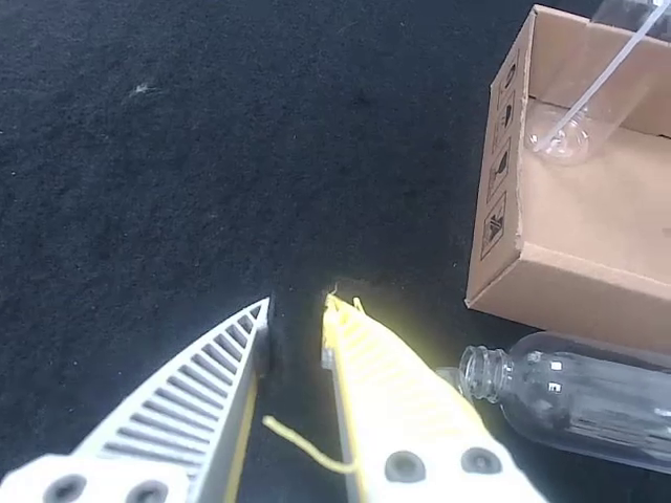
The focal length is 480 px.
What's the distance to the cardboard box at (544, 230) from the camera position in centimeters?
23.7 cm
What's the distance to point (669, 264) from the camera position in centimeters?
23.4 cm
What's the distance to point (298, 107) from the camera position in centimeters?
26.5 cm
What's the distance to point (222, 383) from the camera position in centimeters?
10.0 cm
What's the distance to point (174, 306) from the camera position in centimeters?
20.0 cm
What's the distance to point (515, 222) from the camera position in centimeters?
18.3 cm
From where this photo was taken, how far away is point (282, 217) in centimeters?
22.8 cm
